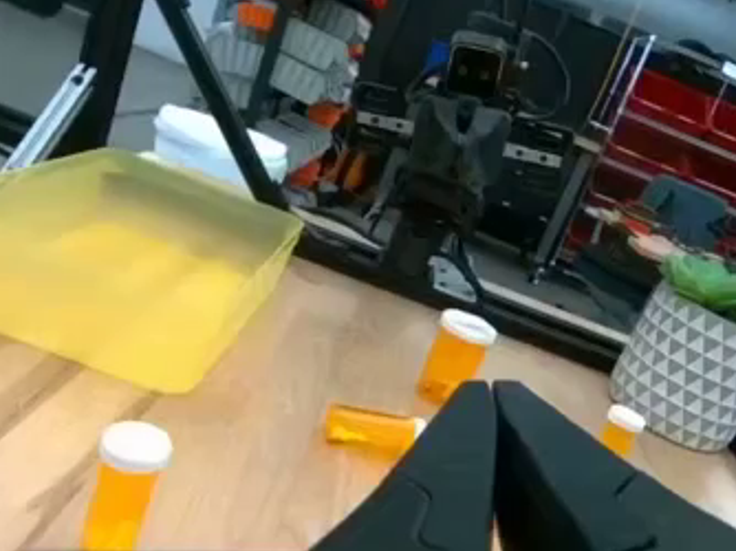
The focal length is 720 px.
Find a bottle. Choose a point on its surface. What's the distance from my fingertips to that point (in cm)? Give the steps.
Where the fingertips would meet: at (487, 407), depth ≈ 10.9 cm
Bottle: at (137, 448), depth ≈ 27.7 cm
Ahead = object depth − fingertip depth = 27.7 − 10.9 = 16.8 cm
Right of the fingertips ≈ -11.9 cm
Down from the fingertips ≈ 4.5 cm
Total distance = √(ahead² + right² + down²) = √(16.8² + (-11.9)² + 4.5²) = 21.1 cm
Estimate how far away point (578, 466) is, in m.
0.08
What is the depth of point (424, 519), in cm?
6.4
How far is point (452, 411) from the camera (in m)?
0.09
